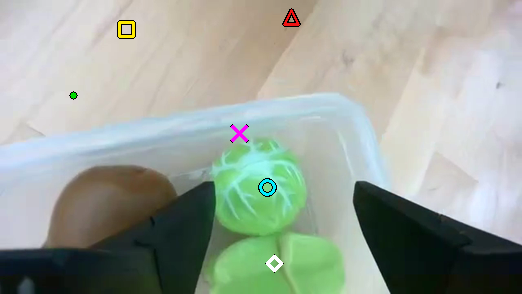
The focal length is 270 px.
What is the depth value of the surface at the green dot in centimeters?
14.6 centimeters

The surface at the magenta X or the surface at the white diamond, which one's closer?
The surface at the white diamond

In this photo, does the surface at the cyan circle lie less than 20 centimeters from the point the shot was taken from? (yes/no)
Yes

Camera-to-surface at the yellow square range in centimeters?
15.9 centimeters

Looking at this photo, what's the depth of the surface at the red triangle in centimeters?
18.9 centimeters

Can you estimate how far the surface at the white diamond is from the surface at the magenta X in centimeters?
7.9 centimeters

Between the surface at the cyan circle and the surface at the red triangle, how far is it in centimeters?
13.3 centimeters

